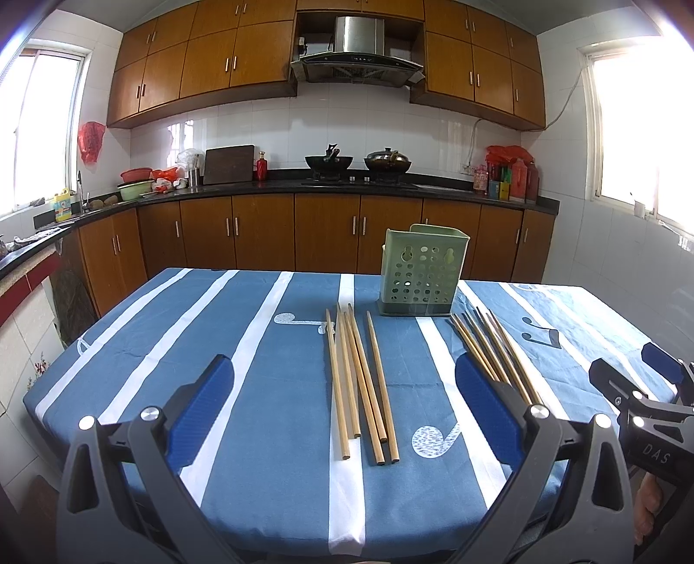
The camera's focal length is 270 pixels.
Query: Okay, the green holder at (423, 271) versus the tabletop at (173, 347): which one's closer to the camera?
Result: It's the tabletop.
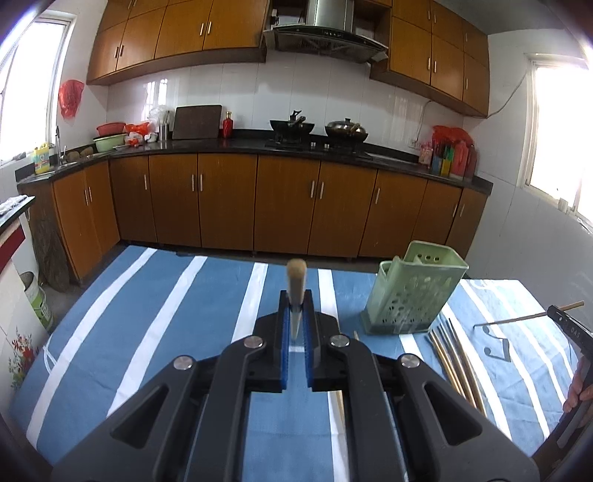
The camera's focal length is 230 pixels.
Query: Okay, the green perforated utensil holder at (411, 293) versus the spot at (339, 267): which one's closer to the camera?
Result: It's the green perforated utensil holder at (411, 293).
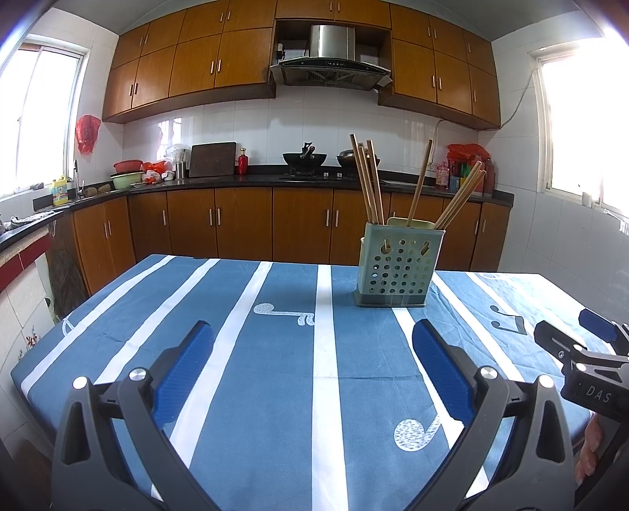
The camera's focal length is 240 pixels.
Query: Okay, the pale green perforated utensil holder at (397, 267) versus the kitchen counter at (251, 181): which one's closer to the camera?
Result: It's the pale green perforated utensil holder.
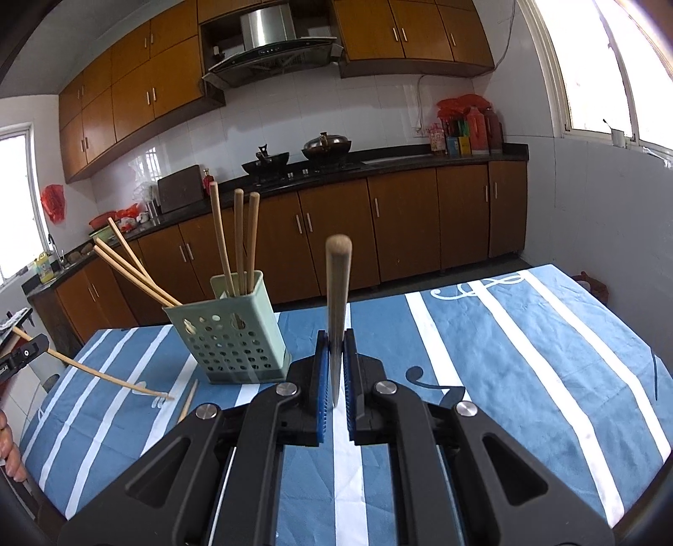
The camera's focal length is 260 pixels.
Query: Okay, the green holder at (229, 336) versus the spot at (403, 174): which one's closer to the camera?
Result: It's the green holder at (229, 336).
